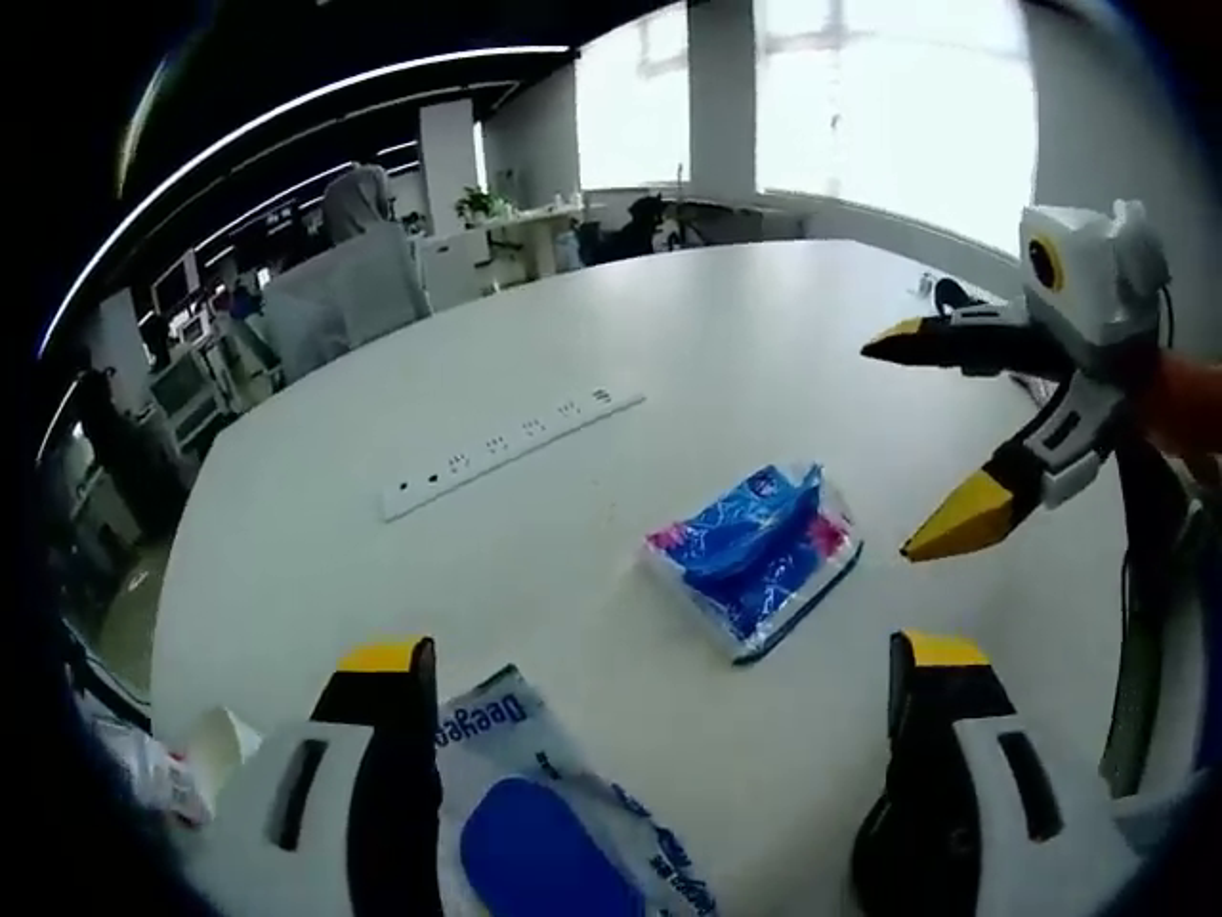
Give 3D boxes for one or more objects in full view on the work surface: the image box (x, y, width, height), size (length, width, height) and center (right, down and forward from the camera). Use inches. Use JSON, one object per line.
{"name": "blue white plastic package", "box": [645, 462, 216, 203], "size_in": [6.4, 4.1, 1.5], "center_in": [4.3, 2.0, 9.9]}

